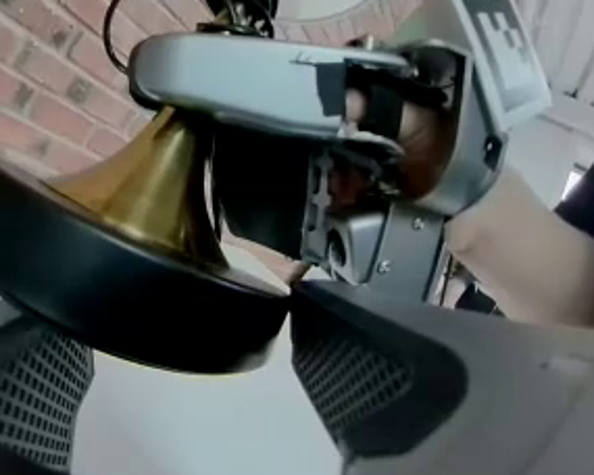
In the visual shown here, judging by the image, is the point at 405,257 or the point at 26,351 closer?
the point at 26,351

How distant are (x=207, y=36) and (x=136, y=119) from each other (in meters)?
0.508

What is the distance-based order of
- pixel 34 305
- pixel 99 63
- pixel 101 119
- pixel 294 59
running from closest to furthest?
1. pixel 34 305
2. pixel 294 59
3. pixel 99 63
4. pixel 101 119

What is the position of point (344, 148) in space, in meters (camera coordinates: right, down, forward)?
(0.021, -0.036, 0.132)

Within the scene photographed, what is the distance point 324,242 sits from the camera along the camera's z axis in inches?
6.04

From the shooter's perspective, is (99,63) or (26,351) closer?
(26,351)

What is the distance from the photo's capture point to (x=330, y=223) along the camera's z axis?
5.69 inches

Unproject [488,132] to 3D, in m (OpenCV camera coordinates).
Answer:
(0.075, -0.035, 0.115)

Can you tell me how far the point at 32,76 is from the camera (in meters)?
0.306

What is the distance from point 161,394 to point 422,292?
0.310 meters

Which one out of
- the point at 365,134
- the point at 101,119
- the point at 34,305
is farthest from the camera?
the point at 101,119

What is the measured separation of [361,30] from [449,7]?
40.51 inches

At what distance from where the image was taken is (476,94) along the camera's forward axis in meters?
0.112

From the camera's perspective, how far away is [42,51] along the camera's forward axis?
0.295m

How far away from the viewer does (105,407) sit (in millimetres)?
259

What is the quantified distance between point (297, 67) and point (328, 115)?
20 millimetres

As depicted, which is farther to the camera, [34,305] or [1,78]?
[1,78]

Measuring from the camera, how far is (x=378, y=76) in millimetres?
113

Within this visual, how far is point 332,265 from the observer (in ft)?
0.502

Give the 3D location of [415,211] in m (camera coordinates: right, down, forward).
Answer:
(0.048, -0.009, 0.133)

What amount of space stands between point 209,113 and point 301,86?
0.034 metres

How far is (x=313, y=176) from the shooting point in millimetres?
148

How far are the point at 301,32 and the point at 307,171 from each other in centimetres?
75.0
